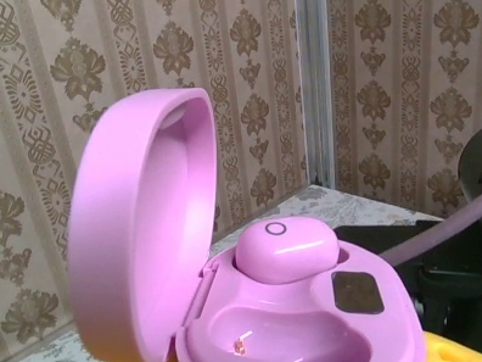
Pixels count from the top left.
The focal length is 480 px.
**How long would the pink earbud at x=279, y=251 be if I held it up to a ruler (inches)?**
0.8

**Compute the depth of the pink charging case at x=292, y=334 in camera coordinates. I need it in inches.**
3.1

